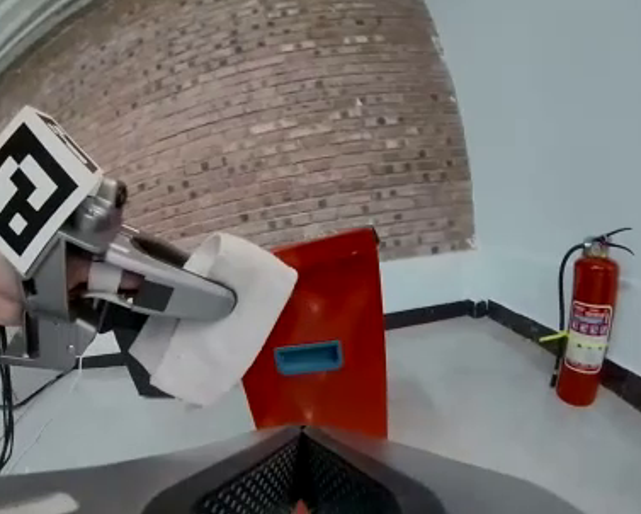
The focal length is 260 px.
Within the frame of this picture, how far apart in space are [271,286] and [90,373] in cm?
180.2

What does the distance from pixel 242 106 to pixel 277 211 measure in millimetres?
567

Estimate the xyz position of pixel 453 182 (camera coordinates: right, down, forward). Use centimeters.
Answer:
(68.5, -39.8, 127.1)

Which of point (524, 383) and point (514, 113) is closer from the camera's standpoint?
point (524, 383)

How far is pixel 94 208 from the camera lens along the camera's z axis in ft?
0.41

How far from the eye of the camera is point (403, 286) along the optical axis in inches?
50.37

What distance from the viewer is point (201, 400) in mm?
188

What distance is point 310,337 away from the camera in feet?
0.91

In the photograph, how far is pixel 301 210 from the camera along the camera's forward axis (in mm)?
1257

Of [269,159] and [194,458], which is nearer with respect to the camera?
[194,458]

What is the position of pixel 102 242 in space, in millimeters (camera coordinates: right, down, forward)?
(-125, -13, 123)

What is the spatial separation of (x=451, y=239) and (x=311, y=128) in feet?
2.94

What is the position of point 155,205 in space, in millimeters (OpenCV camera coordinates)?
(-860, -298, 1220)

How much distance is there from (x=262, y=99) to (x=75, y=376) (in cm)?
196.1

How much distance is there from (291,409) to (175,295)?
0.729 ft

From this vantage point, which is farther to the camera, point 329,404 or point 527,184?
point 527,184

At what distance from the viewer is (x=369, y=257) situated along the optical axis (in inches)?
10.58

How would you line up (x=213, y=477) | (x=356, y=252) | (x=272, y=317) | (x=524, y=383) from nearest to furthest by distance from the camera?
(x=213, y=477), (x=272, y=317), (x=356, y=252), (x=524, y=383)

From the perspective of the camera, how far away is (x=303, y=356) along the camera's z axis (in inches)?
11.01

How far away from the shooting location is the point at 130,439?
611mm

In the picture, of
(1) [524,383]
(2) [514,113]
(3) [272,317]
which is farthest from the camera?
(2) [514,113]

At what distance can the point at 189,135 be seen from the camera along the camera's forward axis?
119.3cm

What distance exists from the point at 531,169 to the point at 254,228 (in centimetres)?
123.2
